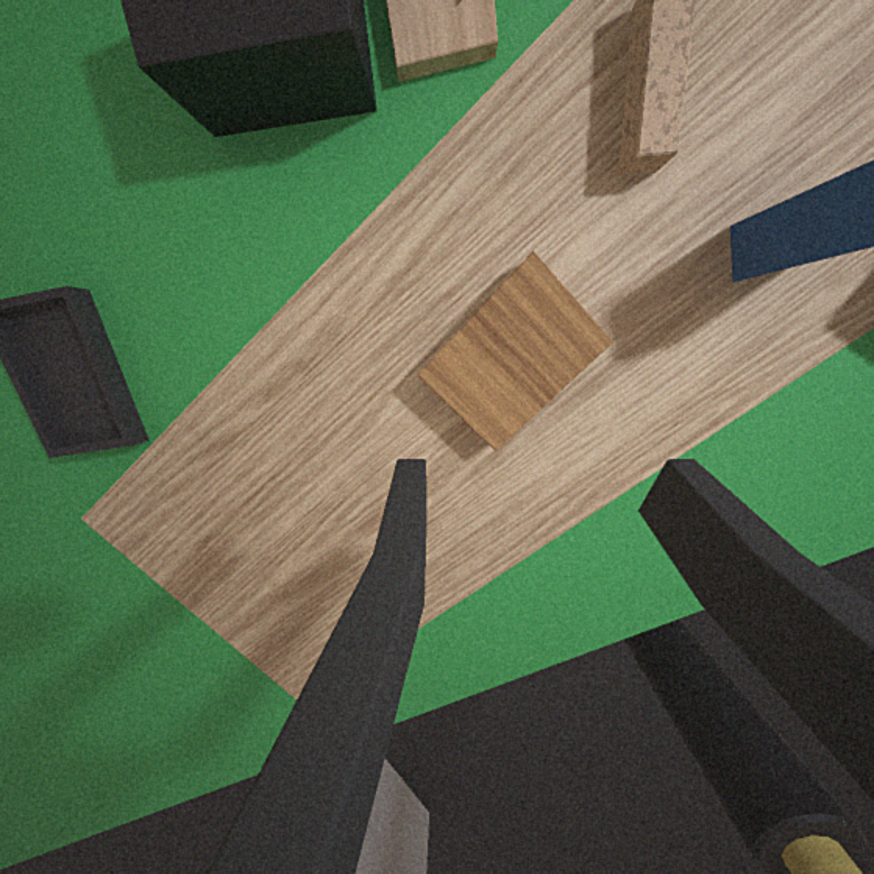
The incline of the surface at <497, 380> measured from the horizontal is 0°.
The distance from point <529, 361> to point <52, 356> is 30.7cm.
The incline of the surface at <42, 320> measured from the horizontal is 0°.
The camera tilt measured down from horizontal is 75°.
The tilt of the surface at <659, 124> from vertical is 90°.
